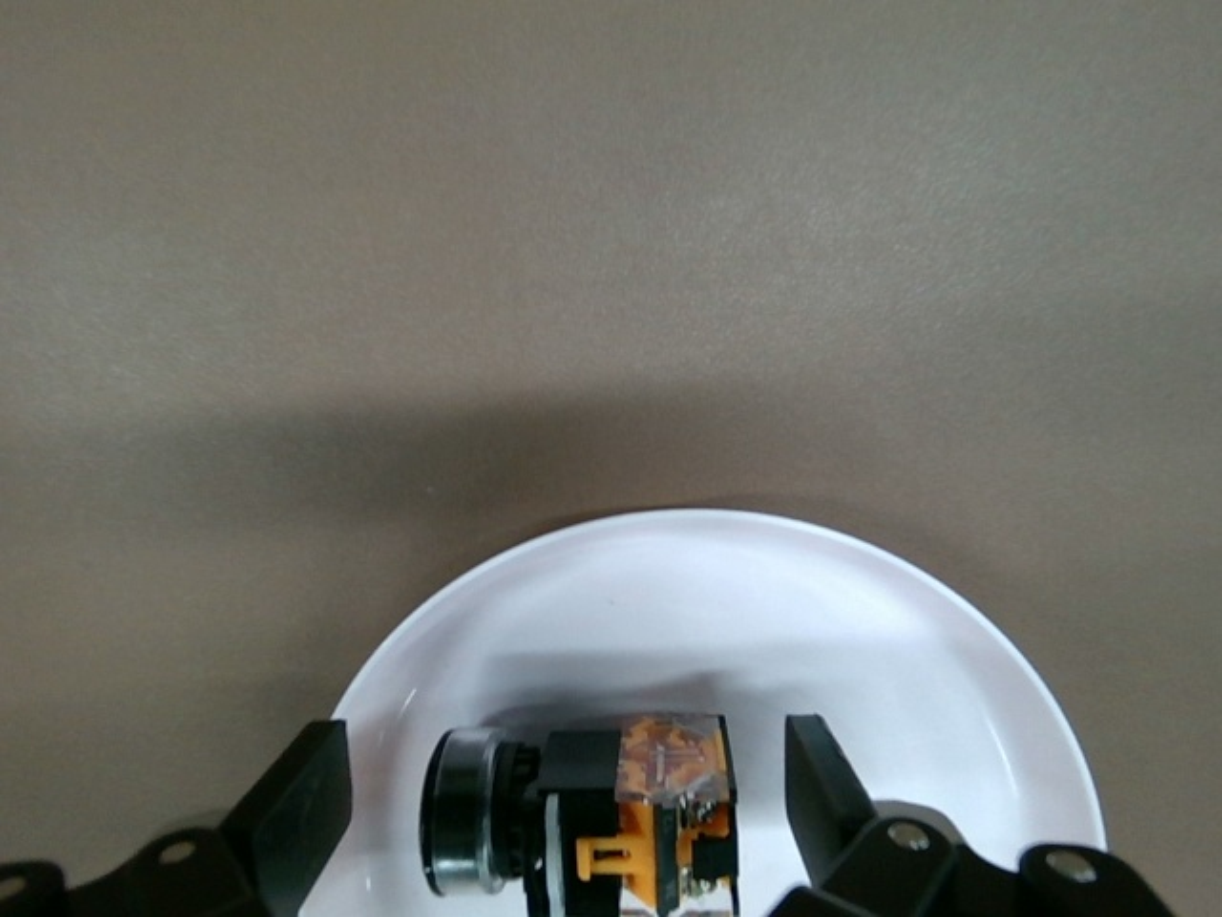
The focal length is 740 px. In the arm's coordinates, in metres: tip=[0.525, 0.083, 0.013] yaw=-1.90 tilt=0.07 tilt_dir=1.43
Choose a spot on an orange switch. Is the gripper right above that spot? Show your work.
Orange switch: at (583, 818)
Spot straight below the gripper: (574, 697)
Gap right in the picture ≈ 0.006 m
Gap up in the picture ≈ -0.011 m
Picture right, in the arm's axes = (cos(yaw), sin(yaw)) = (cos(-1.90), sin(-1.90)) = (-0.323, -0.946)
Picture up, in the arm's axes = (-sin(yaw), cos(yaw)) = (0.946, -0.323)
Move = gap right × picture right + gap up × picture up = 0.006 × (-0.323, -0.946) + (-0.011) × (0.946, -0.323) = (-0.012, -0.002) m
Goal = tip + move = (0.525, 0.083) + (-0.012, -0.002) = (0.513, 0.081) m
Length of the move = √((-0.012)² + (-0.002)²) = 0.012 m
Lined up (within 0.02 m)? 0.012 < 0.02, so yes
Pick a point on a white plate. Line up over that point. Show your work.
White plate: at (764, 574)
Spot straight below the gripper: (574, 697)
Gap right in the picture ≈ 0.045 m
Gap up in the picture ≈ 0.032 m
Picture right, in the arm's axes = (cos(yaw), sin(yaw)) = (cos(-1.90), sin(-1.90)) = (-0.323, -0.946)
Picture up, in the arm's axes = (-sin(yaw), cos(yaw)) = (0.946, -0.323)
Move = gap right × picture right + gap up × picture up = 0.045 × (-0.323, -0.946) + 0.032 × (0.946, -0.323) = (0.016, -0.053) m
Goal = tip + move = (0.525, 0.083) + (0.016, -0.053) = (0.541, 0.030) m
Length of the move = √(0.016² + (-0.053)²) = 0.055 m
Already lined up (within 0.02 m)? 0.055 ≥ 0.02, so no
